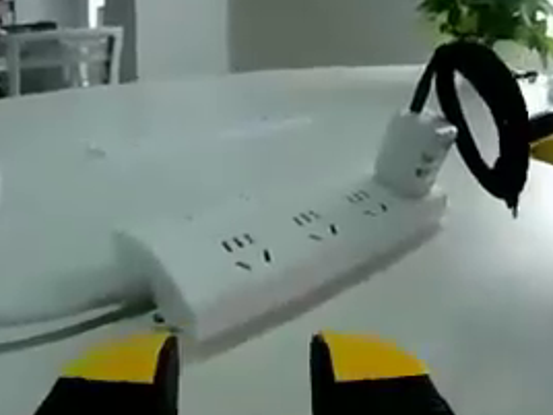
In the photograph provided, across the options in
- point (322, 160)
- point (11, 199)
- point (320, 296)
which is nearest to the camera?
point (320, 296)

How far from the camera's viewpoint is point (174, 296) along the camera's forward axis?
0.182 m

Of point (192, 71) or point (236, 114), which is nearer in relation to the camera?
point (236, 114)

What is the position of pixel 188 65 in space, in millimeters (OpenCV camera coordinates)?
(-604, -979, 2865)

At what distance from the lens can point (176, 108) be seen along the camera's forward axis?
66.2 cm

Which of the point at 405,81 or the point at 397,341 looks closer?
the point at 397,341

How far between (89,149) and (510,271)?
40.9cm

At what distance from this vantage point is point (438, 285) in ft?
0.739

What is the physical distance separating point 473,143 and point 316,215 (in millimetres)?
113

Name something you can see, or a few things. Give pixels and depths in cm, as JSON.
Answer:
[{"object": "white charger", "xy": [413, 155], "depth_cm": 25.9}, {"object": "power strip", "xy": [281, 242], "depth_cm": 21.5}, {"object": "potted plant", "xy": [494, 5], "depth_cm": 81.9}]

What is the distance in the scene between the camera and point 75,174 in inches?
14.31

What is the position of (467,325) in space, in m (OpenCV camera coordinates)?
(0.092, 0.060, 0.193)

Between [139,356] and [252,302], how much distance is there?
0.306 ft

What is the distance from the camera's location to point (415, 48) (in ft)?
8.135

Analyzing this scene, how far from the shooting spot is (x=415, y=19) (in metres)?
2.407

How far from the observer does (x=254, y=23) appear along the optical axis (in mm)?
3538

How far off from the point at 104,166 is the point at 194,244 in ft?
0.753

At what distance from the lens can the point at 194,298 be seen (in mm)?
175
